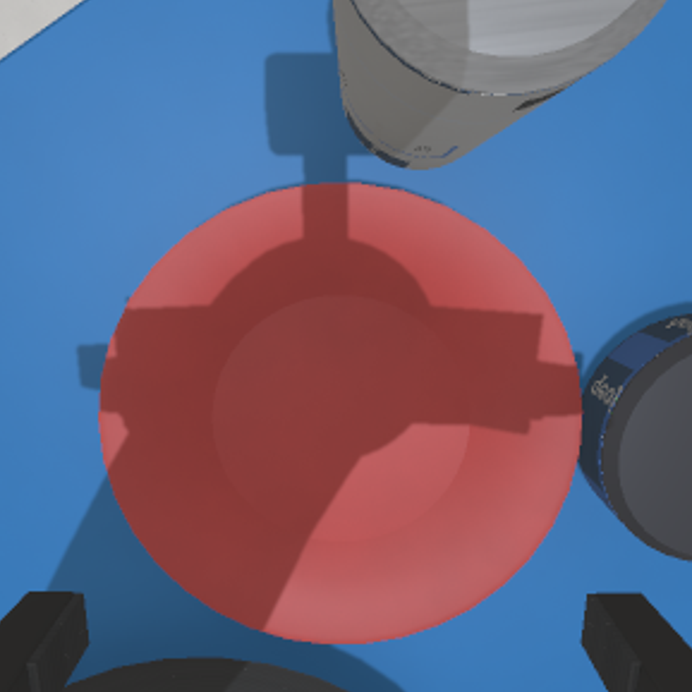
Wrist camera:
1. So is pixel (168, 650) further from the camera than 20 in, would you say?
no
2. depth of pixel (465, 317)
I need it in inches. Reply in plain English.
Pixel (465, 317) has a depth from the camera of 8.8 in.
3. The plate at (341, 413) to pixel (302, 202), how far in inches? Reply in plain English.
The direct distance between the plate at (341, 413) and pixel (302, 202) works out to 3.1 in.
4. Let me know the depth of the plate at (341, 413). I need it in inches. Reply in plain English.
The plate at (341, 413) has a depth from the camera of 9.3 in.
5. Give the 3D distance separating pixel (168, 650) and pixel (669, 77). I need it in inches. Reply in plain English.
The real-world distance between pixel (168, 650) and pixel (669, 77) is approximately 11.4 in.
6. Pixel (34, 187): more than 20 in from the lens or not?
no
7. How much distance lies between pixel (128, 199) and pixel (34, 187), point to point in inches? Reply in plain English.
The segment joining pixel (128, 199) and pixel (34, 187) has a length of 1.3 in.
